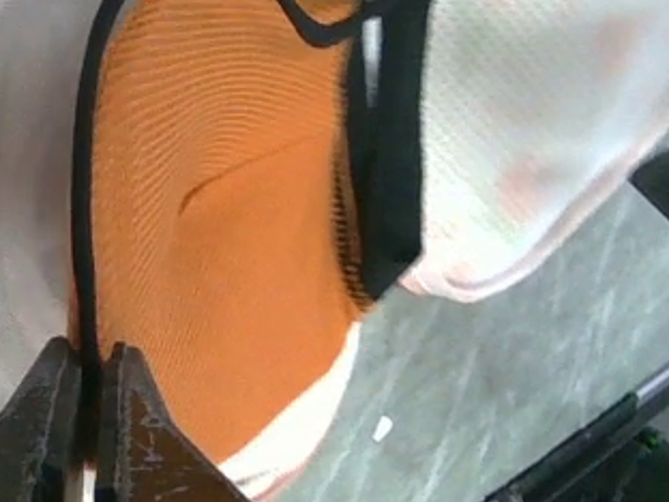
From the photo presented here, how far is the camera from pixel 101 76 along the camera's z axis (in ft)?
0.525

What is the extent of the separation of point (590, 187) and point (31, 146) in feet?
0.742

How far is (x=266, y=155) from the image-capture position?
0.698 feet

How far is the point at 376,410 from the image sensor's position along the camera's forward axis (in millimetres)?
347

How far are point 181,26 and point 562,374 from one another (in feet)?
1.082

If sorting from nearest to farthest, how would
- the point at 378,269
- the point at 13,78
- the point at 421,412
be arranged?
the point at 13,78
the point at 378,269
the point at 421,412

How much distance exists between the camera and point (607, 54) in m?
0.311

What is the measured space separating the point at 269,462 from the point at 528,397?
224 mm

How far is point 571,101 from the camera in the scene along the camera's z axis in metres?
0.315

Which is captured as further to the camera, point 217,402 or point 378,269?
point 378,269

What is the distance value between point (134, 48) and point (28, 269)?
5.8 centimetres

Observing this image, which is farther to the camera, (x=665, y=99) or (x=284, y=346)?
(x=665, y=99)

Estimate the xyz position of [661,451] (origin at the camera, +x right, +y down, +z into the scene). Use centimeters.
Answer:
(16.3, 10.2, 51.6)

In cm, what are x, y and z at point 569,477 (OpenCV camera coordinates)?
(11.0, 10.9, 48.0)

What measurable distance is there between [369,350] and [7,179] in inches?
6.88

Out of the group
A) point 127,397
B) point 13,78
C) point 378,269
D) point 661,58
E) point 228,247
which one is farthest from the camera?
point 661,58

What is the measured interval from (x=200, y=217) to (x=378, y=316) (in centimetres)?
14.0

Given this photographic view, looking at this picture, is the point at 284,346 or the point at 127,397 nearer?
the point at 127,397

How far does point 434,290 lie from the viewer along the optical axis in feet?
1.066

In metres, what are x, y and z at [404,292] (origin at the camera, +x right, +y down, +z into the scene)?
(0.023, 0.015, 0.337)

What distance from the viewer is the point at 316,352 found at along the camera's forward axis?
24.2 cm

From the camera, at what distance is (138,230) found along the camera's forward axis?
0.172m

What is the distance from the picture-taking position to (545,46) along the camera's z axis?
29.8 centimetres
